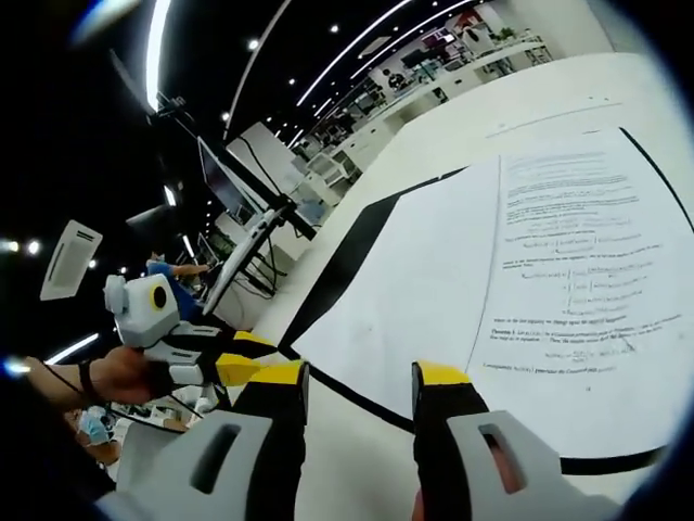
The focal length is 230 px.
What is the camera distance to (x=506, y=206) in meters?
0.172

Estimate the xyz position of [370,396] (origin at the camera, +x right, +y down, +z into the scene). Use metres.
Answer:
(0.011, 0.099, 0.153)

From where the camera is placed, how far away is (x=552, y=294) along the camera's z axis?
99 millimetres

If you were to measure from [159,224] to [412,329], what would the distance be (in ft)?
5.902

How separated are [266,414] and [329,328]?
8.11 inches

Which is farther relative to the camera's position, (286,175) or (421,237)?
(286,175)

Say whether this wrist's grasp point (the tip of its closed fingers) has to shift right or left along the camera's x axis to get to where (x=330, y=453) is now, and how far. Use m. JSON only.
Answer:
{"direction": "left", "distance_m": 0.025}

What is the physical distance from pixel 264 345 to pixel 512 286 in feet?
0.770

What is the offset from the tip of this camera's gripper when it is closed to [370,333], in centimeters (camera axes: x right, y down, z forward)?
(1.0, 0.1, 7.9)

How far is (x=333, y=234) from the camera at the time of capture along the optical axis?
19.23 inches

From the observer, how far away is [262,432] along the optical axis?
0.152ft

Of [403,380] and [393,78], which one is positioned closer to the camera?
[403,380]

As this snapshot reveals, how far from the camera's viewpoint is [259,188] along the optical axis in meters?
0.579

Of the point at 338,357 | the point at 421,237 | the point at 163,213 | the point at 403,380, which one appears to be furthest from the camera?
the point at 163,213

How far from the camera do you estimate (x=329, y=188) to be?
11.115ft

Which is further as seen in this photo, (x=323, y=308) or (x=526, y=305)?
(x=323, y=308)

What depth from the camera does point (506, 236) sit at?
155mm

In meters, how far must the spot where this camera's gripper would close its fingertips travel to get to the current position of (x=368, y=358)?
0.061

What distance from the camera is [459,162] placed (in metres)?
0.308

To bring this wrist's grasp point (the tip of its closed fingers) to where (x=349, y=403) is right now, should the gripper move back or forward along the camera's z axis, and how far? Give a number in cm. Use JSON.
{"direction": "forward", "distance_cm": 4.2}

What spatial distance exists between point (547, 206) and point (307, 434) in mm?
291

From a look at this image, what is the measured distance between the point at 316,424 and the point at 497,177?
1.030 ft

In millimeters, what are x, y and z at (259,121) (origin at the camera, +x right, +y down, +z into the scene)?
(-2156, -3255, 4085)

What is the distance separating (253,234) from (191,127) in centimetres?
36.2

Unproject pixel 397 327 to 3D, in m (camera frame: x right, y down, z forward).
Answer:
(0.035, 0.051, 0.184)

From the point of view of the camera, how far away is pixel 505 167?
0.204 metres

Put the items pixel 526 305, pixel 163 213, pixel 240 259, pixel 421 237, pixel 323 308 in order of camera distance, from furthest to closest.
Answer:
pixel 163 213, pixel 240 259, pixel 323 308, pixel 421 237, pixel 526 305
